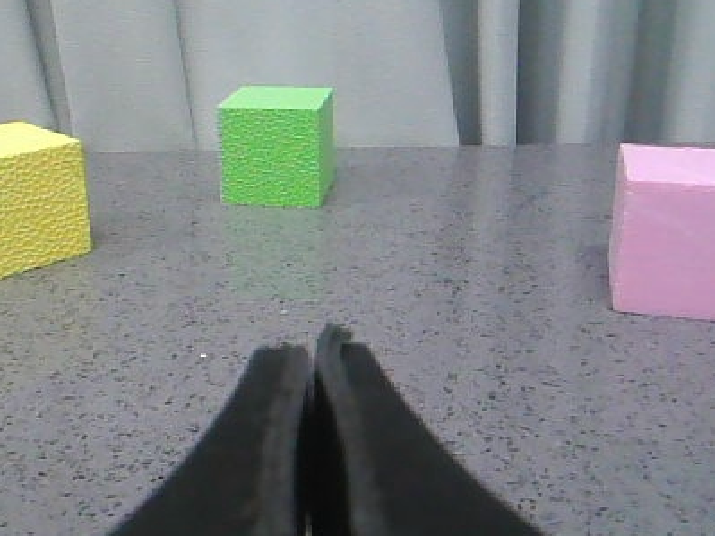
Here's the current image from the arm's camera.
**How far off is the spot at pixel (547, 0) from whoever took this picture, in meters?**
0.634 meters

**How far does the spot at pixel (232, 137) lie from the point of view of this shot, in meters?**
0.503 meters

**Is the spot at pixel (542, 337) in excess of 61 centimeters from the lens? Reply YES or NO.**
NO

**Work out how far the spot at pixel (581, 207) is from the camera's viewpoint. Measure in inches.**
20.4 inches

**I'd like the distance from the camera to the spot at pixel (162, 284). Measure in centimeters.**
41.2 centimeters

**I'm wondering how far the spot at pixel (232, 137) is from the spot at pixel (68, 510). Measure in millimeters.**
282 millimeters

